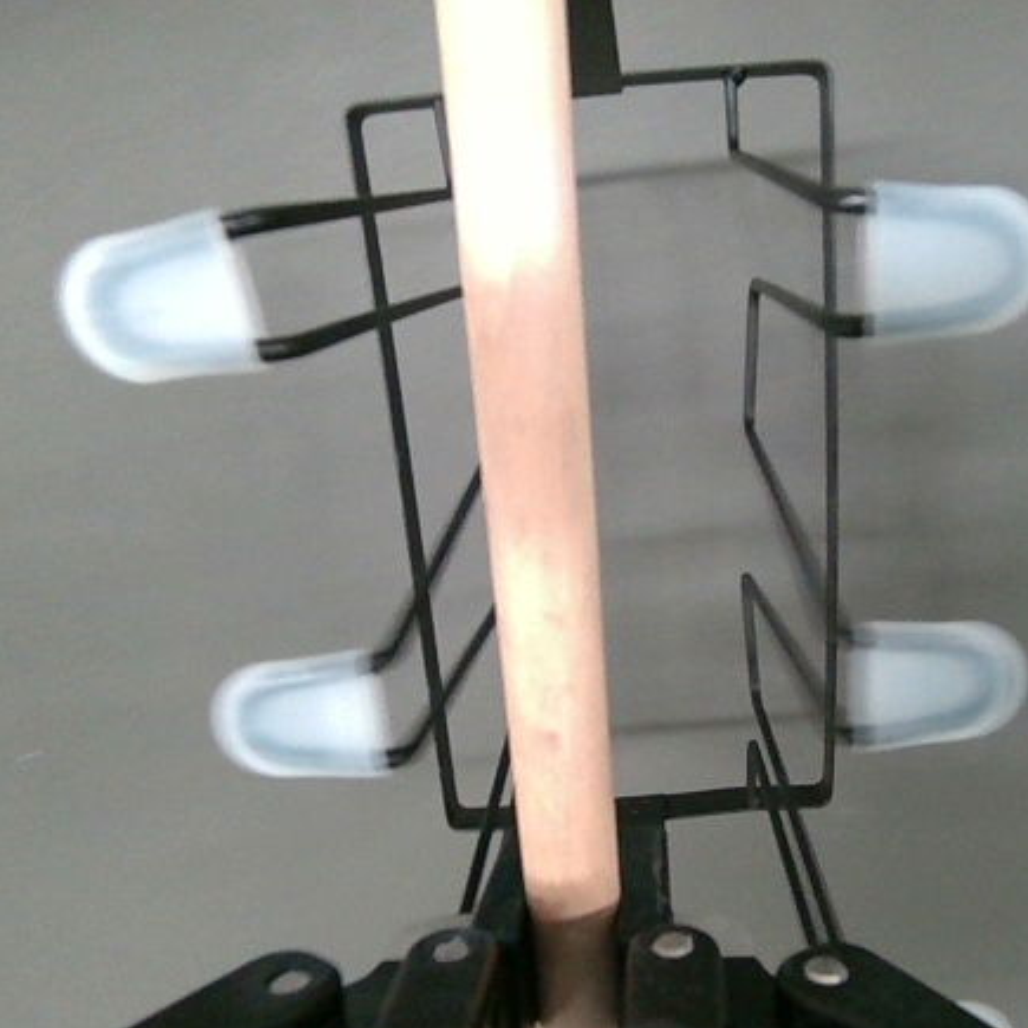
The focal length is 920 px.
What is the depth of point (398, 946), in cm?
47.5
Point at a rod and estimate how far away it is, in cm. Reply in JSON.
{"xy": [525, 471], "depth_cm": 9.4}
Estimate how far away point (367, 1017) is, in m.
0.11
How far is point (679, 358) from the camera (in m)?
0.37
